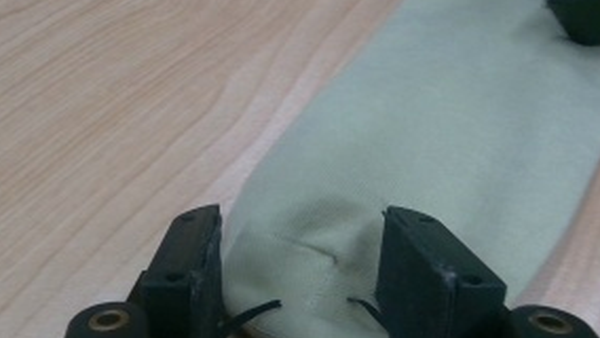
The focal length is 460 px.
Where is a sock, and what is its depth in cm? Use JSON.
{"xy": [459, 127], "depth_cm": 12.9}
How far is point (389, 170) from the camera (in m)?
0.120
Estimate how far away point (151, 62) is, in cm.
15.1
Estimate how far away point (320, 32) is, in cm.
15.1
